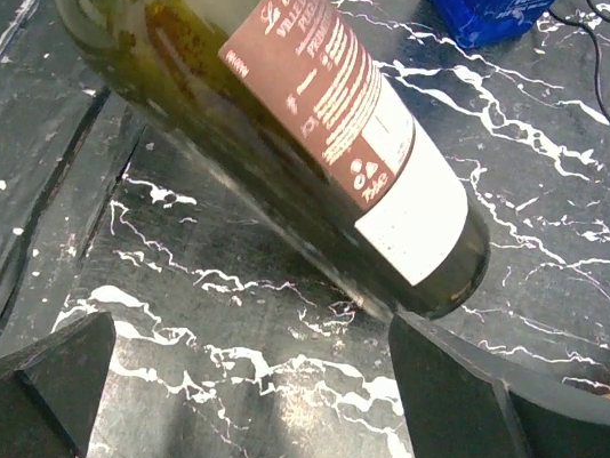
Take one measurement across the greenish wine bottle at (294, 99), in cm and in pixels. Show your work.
Real span ≈ 6.7 cm
Endpoints: (223, 182), (353, 33)
Span in the image = √((353 − 223)² + (182 − 33)²) = 198 px
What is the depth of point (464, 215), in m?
0.208
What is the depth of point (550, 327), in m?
0.288
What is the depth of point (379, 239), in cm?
19.0
